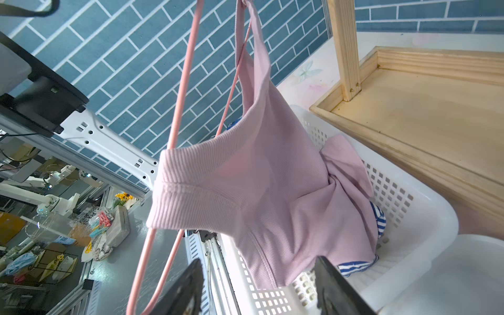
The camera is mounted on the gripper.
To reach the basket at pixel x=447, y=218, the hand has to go right.
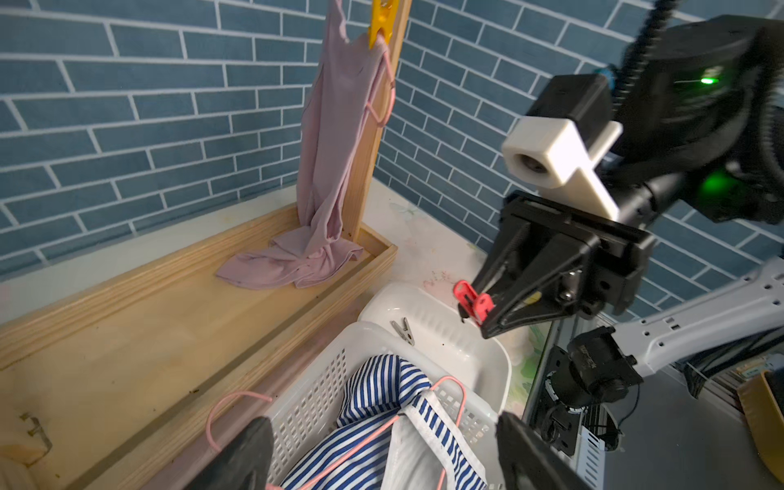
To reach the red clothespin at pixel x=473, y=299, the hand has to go right.
